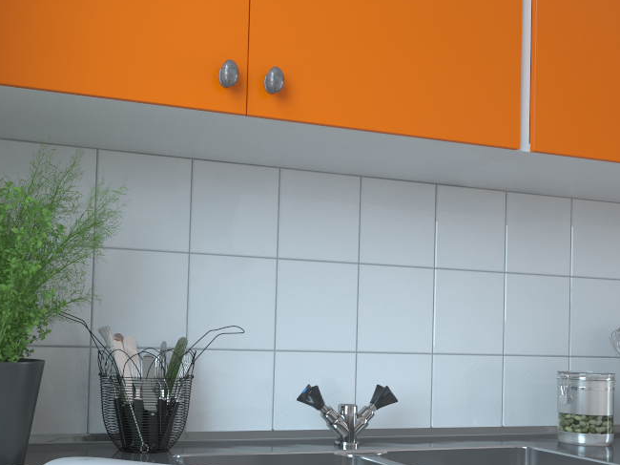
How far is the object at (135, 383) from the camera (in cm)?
154.5
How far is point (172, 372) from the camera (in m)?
1.525
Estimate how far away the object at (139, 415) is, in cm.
152.7
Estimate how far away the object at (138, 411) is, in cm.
151.6
